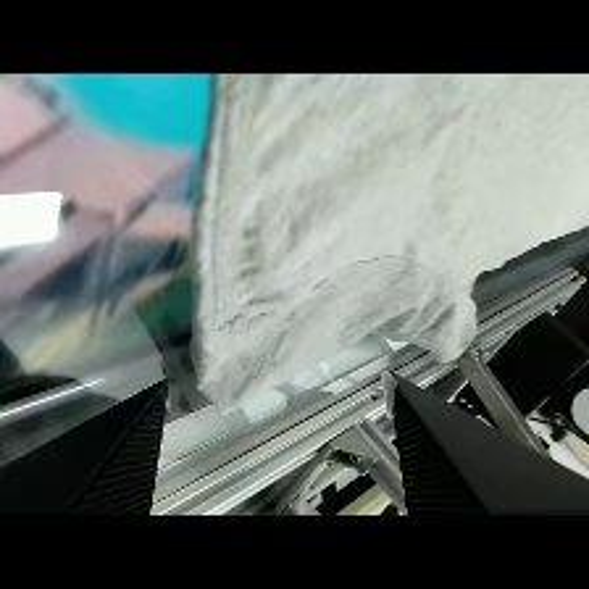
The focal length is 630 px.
### Is point (80,169) nearer than 3 inches to the camera or not? Answer in JSON.
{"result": false}

### Point (235,177) and point (117,148): which is further from the camera? Answer in JSON.
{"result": "point (235,177)"}

### Which sits closer to the camera, point (209,174) or point (340,216), in this frame? Answer in JSON.
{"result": "point (209,174)"}

### Pick the farther one: point (40,293) or point (24,95). Answer in JSON.
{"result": "point (40,293)"}

### Please compute the straight-line distance between point (80,169) and point (209,174). Answer in inches. Answer in JSON.
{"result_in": 1.5}

